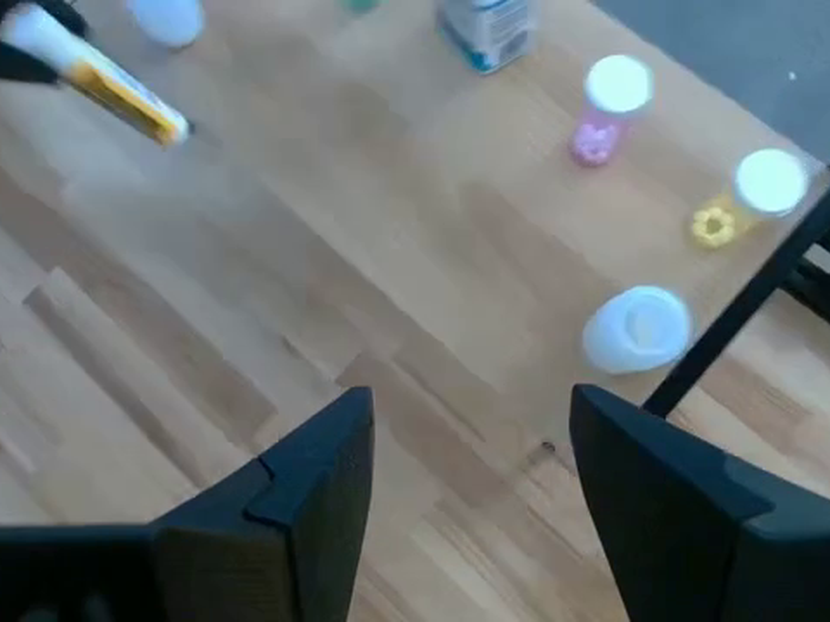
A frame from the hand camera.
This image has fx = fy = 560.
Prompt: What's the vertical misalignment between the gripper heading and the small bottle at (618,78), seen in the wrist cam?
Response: Up by 2.6 inches

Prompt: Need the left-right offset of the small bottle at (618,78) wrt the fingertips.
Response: Right by 2.7 inches

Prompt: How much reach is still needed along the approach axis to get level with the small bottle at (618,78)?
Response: Around 6.2 inches

